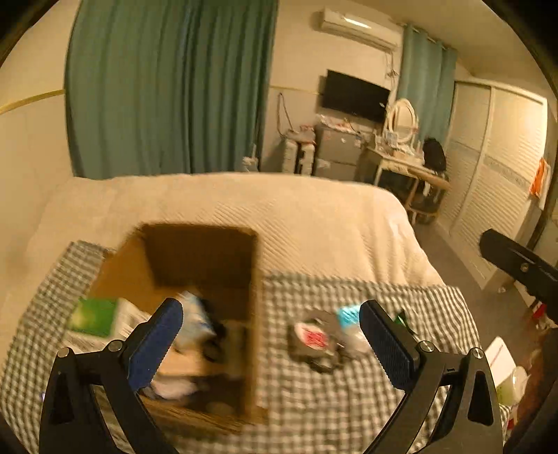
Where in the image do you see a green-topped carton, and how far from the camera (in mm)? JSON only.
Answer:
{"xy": [94, 316], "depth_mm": 155}

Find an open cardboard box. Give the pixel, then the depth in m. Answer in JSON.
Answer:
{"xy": [195, 300], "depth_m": 0.274}

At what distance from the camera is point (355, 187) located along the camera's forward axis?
683 mm

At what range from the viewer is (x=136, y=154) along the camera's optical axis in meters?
1.253

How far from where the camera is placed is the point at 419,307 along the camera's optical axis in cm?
38.7

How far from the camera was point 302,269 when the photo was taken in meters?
0.447

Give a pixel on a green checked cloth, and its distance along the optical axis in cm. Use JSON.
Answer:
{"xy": [349, 395], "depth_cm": 25.6}

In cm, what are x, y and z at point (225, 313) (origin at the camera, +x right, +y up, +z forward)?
(-8.1, -13.2, 35.8)

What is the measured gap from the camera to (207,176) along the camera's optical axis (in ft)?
2.142

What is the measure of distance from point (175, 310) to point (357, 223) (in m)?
0.556

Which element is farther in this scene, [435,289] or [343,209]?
[343,209]

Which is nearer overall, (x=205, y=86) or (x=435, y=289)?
(x=435, y=289)

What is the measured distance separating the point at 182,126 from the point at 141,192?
179.8 centimetres

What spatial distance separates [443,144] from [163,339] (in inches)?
119.24

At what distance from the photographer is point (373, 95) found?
167.3 cm

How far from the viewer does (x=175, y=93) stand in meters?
1.625

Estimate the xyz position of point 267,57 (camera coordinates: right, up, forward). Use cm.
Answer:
(-3.2, 177.7, 154.9)

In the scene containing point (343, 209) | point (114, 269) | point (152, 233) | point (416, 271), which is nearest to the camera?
point (114, 269)

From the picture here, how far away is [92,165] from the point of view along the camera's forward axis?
31.96 inches

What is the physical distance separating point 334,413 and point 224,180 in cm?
63.8
